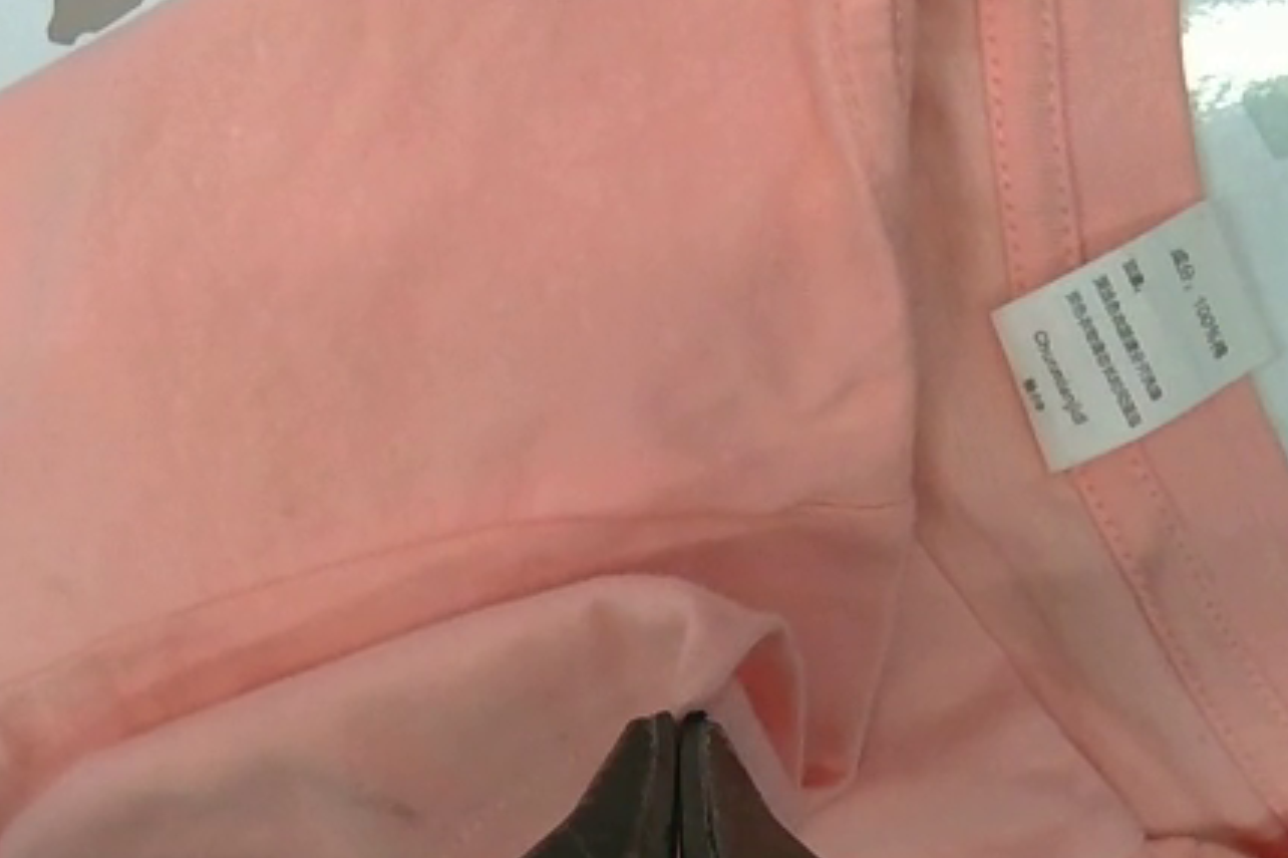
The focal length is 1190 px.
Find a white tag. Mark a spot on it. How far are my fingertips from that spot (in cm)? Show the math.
Where the fingertips would meet: pixel (677, 748), depth ≈ 14.9 cm
White tag: pixel (1151, 335), depth ≈ 16.6 cm
Forward = object depth − fingertip depth = 16.6 − 14.9 = 1.7 cm
Right of the fingertips ≈ 6.6 cm
Down from the fingertips ≈ -5.6 cm
Straight-line distance = √(forward² + right² + down²) = √(1.7² + 6.6² + (-5.6)²) = 8.8 cm
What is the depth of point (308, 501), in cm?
19.2
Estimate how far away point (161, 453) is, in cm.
19.4
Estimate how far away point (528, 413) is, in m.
0.182
